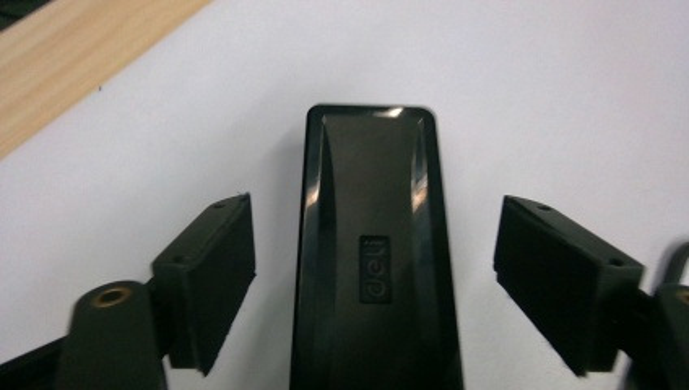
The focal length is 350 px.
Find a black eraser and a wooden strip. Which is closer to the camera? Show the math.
Black eraser: pixel (374, 268), depth ≈ 10.9 cm
Wooden strip: pixel (72, 56), depth ≈ 19.5 cm
Depths: 10.9 < 19.5
Answer: black eraser
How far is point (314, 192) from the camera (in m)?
0.119
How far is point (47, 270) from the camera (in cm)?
13.4
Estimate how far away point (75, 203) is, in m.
0.145
